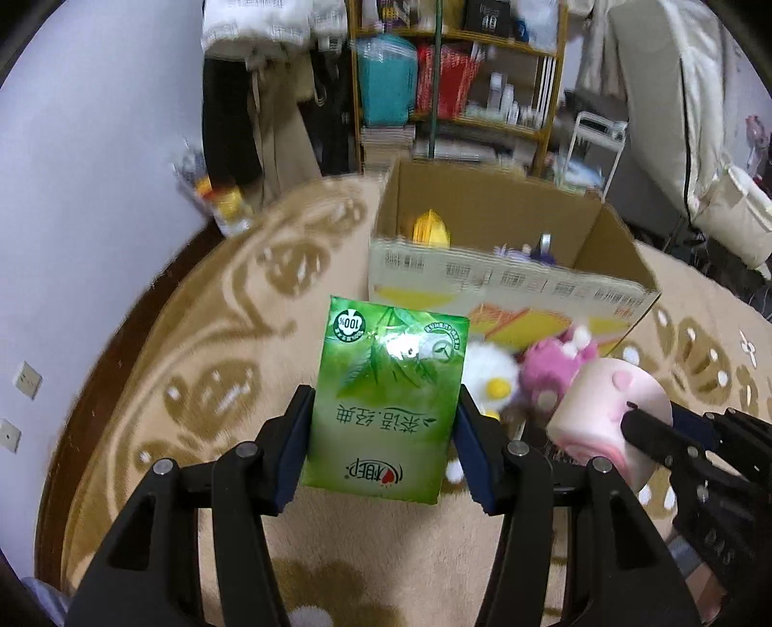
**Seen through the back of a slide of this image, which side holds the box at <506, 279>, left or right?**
Left.

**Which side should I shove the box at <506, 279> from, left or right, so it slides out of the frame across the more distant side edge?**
Right.

